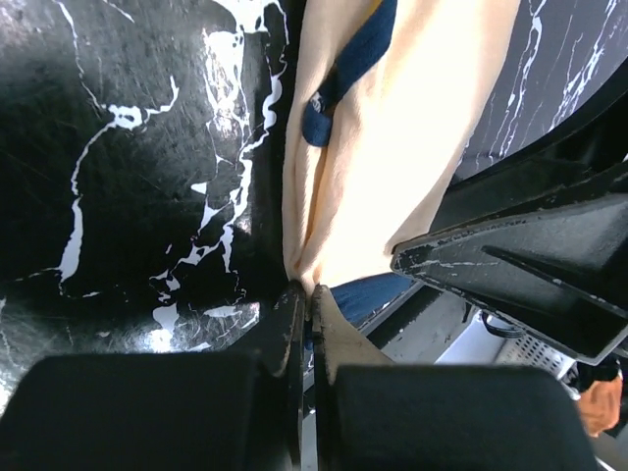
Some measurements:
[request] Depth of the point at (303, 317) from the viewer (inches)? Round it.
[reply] 5 in from the camera.
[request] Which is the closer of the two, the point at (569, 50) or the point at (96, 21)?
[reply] The point at (96, 21), I think.
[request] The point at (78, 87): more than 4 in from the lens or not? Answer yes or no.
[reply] No
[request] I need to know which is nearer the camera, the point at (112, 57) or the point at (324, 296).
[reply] That would be the point at (112, 57).
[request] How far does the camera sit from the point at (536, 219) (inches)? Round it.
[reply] About 5 in.
